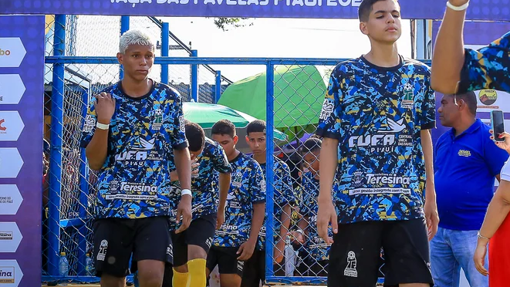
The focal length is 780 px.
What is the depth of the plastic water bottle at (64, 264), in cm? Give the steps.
Endpoints: (63, 251), (63, 276)
Real size ~ 22.2 cm
Apparent size = 276 - 251 = 25 px
Distance = focal length * real size / apparent size = 780 * 22.2 / 25 = 692.6 cm
